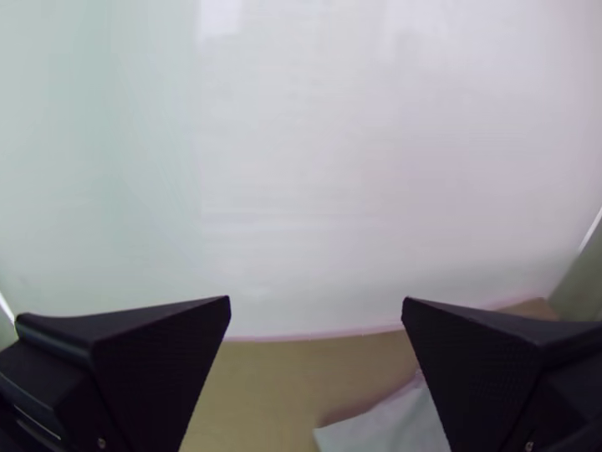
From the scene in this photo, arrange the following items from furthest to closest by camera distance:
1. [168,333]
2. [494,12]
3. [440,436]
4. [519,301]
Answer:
1. [519,301]
2. [440,436]
3. [494,12]
4. [168,333]

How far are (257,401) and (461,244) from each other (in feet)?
1.608

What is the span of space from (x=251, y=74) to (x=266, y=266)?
28.9cm

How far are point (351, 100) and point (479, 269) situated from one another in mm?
503

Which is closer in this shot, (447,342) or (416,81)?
(447,342)

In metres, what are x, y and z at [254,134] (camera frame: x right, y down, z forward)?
(-0.057, -0.111, 0.335)

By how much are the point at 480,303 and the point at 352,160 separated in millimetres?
600

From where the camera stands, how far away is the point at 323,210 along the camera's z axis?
1.365 feet

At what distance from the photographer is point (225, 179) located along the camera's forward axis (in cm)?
36.3

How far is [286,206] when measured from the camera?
403 mm

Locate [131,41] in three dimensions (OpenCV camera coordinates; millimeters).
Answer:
(-196, -210, 236)

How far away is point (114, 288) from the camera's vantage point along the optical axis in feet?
1.421

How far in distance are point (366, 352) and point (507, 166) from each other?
0.465 metres

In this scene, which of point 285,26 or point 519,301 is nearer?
point 285,26

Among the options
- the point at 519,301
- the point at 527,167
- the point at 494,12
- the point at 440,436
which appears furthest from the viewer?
the point at 519,301

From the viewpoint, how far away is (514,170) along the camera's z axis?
1.412 feet

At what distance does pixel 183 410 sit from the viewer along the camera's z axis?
0.066 meters

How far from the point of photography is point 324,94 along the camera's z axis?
319 mm

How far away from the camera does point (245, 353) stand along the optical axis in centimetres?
52.2

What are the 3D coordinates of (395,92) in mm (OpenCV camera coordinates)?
(119, -172, 328)

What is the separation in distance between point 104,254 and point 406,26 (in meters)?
0.545

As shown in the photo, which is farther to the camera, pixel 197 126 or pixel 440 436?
pixel 440 436

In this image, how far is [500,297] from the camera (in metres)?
0.688
